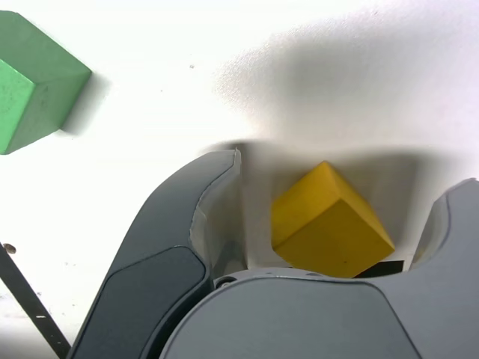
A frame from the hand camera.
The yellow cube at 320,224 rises 4.4 centimeters from the table.
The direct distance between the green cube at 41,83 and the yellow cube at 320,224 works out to 12.3 centimeters.
